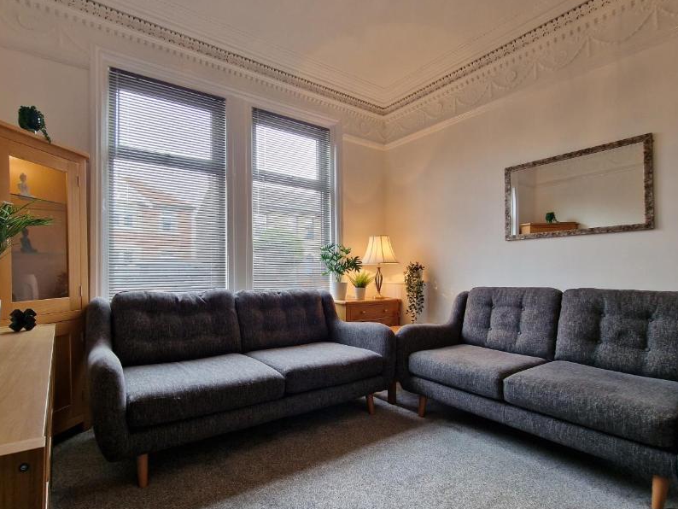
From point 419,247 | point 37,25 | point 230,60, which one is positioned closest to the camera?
point 37,25

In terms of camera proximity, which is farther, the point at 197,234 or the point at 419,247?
the point at 419,247

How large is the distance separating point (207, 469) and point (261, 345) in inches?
39.1

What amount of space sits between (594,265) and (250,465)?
105 inches

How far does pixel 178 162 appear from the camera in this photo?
3082mm

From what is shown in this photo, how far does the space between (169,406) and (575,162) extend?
10.5ft

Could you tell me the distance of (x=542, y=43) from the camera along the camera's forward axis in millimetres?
3200

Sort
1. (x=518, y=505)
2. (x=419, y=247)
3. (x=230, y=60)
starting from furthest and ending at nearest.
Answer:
1. (x=419, y=247)
2. (x=230, y=60)
3. (x=518, y=505)

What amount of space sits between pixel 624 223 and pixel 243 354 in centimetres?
275

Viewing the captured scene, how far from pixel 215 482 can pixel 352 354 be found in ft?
3.80

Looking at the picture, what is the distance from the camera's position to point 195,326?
8.20 feet

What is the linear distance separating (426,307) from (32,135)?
3.46 m

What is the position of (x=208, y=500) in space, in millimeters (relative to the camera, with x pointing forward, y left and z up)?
(1590, 582, -1093)

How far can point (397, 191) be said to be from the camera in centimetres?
437

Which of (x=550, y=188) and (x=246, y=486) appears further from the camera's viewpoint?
(x=550, y=188)

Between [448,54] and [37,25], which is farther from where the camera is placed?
[448,54]

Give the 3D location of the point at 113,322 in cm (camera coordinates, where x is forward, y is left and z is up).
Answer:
(225, 143, -43)

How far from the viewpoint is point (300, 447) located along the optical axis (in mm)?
2114

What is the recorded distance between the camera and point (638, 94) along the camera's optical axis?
2747 mm

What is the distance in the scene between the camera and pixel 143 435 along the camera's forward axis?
5.46ft

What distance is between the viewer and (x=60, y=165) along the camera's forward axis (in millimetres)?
2181

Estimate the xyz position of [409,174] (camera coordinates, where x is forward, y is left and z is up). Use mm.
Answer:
(4250, -746, 861)

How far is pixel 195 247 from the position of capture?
313 centimetres
